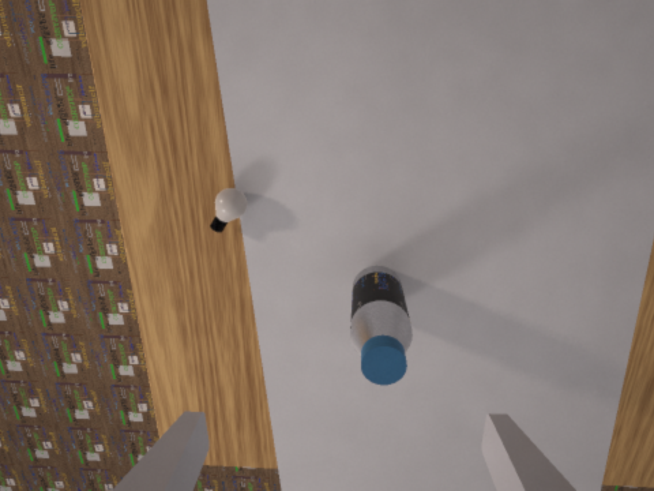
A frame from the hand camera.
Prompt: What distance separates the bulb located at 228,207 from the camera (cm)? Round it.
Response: 32

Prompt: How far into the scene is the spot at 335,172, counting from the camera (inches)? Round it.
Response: 13

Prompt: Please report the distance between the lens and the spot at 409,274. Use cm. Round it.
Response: 35

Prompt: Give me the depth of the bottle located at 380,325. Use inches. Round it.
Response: 10

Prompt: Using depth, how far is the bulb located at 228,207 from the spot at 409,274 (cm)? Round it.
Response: 17

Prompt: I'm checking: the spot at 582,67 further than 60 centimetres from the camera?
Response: nope

